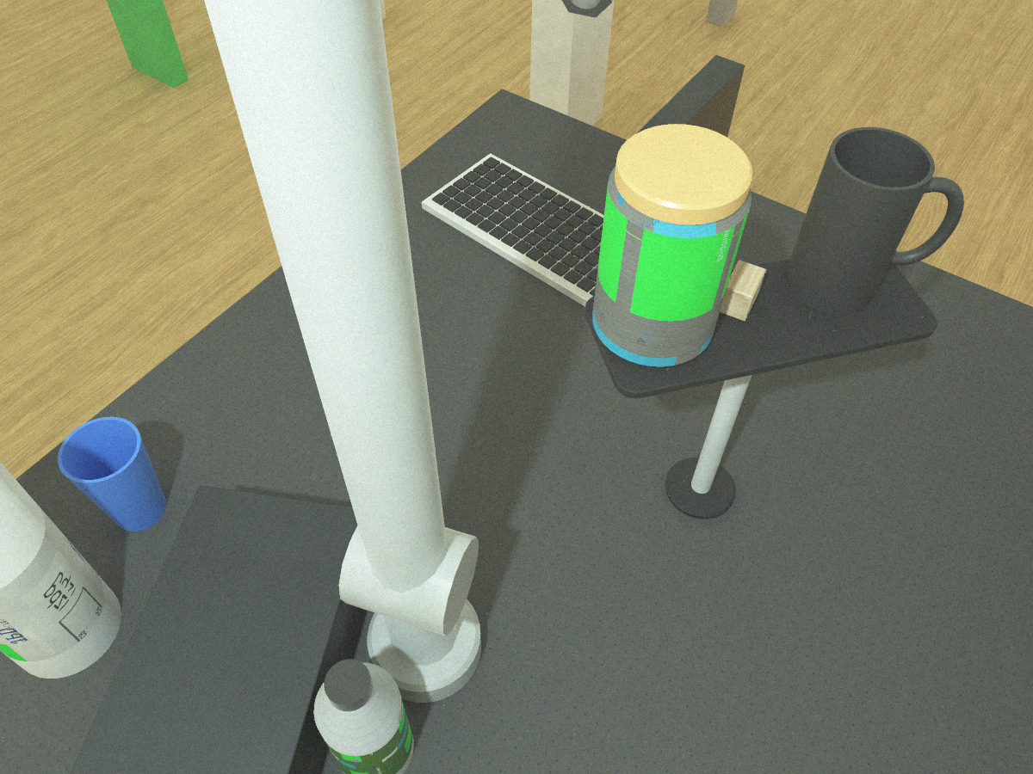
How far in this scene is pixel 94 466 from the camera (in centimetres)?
76.3

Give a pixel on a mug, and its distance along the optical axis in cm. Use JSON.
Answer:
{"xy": [865, 218], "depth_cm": 55.5}

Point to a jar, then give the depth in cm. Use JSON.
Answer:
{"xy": [669, 242], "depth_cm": 49.5}

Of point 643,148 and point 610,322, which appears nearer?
point 643,148

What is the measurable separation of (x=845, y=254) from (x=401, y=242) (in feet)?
1.190

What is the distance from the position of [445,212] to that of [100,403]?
1097mm

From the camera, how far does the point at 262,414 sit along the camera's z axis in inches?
34.33

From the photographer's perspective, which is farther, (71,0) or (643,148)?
(71,0)

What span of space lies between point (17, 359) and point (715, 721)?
1732 mm

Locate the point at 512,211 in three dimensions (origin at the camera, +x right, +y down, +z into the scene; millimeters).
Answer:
(-5, -215, 1044)

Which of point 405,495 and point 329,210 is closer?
point 329,210

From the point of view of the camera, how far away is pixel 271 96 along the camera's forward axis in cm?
27.1

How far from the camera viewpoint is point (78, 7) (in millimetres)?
2749

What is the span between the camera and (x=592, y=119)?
7.734 feet

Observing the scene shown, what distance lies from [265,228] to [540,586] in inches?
63.11

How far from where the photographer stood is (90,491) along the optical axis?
716mm

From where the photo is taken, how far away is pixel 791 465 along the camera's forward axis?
84.0cm

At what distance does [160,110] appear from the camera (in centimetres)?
240.8

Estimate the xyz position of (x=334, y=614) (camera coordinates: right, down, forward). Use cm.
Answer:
(-13.8, 17.3, 64.4)
